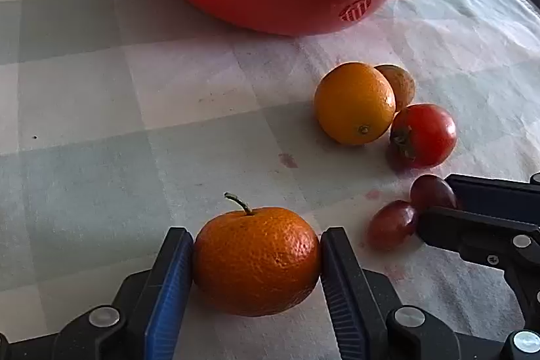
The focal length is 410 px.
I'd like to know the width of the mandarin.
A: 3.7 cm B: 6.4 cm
A
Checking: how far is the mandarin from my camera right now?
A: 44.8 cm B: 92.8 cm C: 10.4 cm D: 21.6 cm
C
